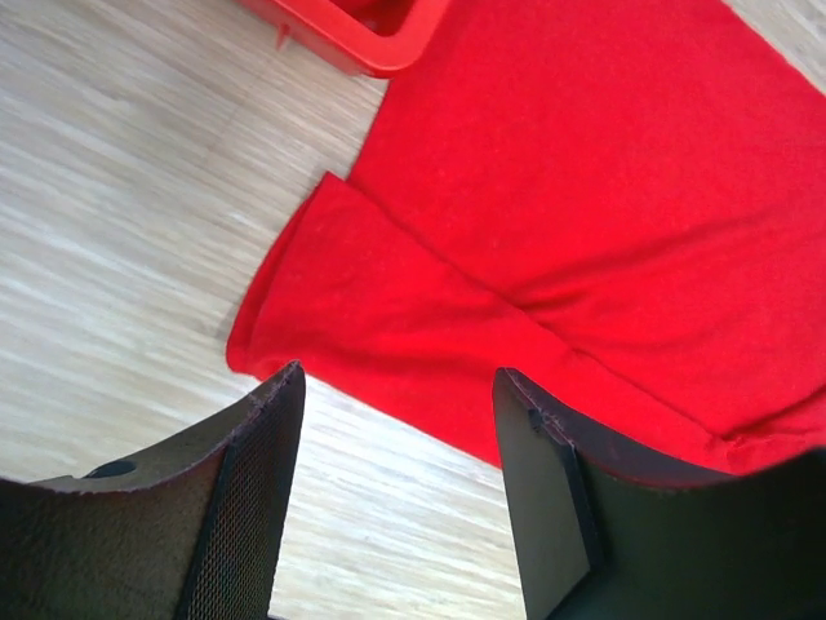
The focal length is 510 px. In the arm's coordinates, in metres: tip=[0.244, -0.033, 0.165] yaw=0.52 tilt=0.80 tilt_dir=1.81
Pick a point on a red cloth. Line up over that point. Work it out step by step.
Red cloth: at (581, 200)
Where the gripper would land: (330, 313)
Error right in the image: about 0.165 m
Error up in the image: about 0.070 m
Image right, in the arm's axes = (cos(yaw), sin(yaw)) = (cos(0.52), sin(0.52)) = (0.868, 0.497)
Image up, in the arm's axes = (-sin(yaw), cos(yaw)) = (-0.497, 0.868)
Move = error right * image right + error up * image up = 0.165 * (0.868, 0.497) + 0.070 * (-0.497, 0.868) = (0.108, 0.143) m
New position = tip + move = (0.244, -0.033) + (0.108, 0.143) = (0.352, 0.110) m
Length of the move = sqrt(0.108^2 + 0.143^2) = 0.179 m
Already lined up (within 0.02 m)? 0.179 >= 0.02, so no
